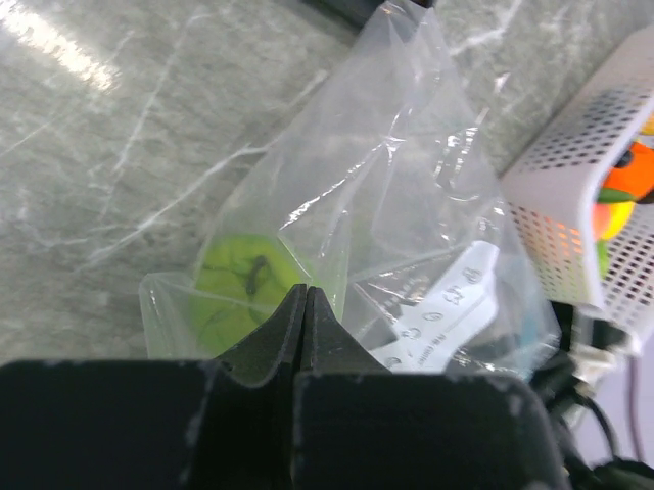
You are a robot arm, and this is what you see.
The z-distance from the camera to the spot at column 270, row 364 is 7.7 centimeters.
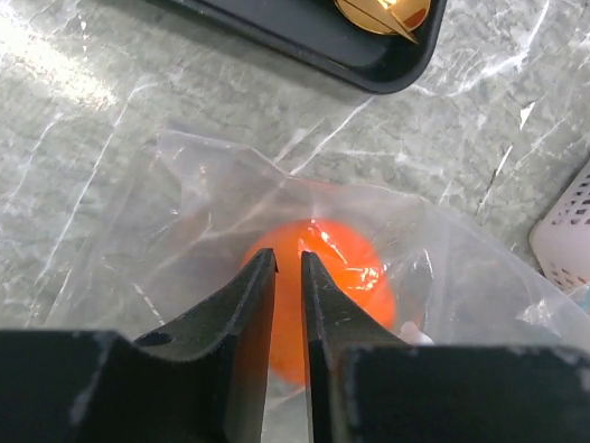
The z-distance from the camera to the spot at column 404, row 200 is 27.4 centimeters.
